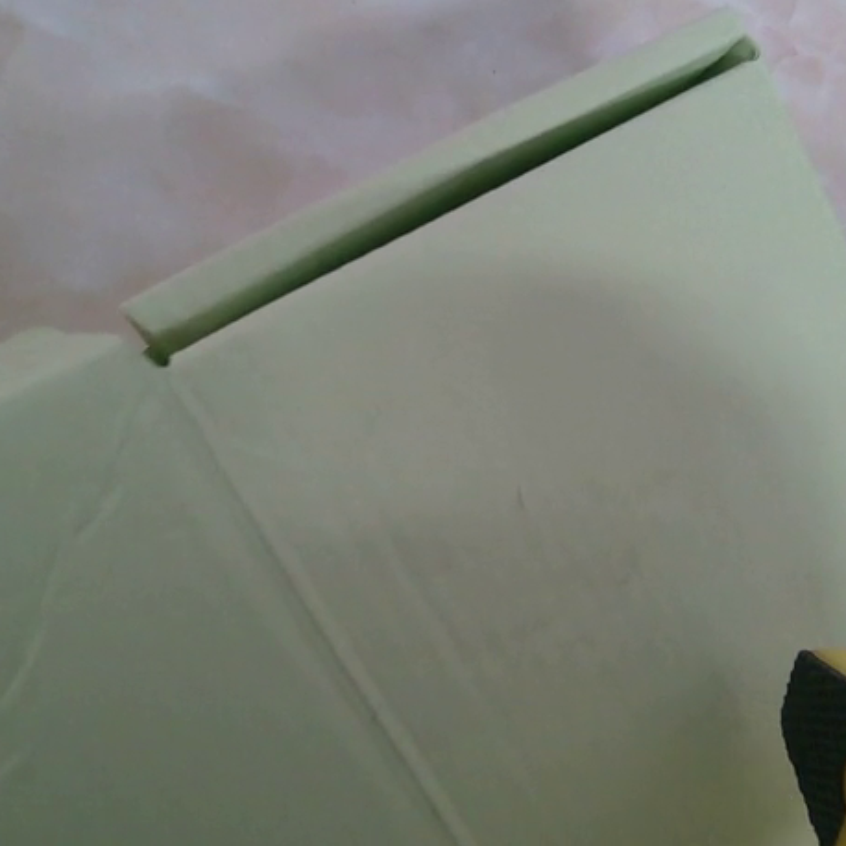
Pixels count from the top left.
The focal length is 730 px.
Seen from the wrist camera, the green paper box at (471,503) is offset from the fingertips by 0.003 m right.
From the hand camera's perspective, the green paper box is offset from the gripper centerline by 0.024 m up.
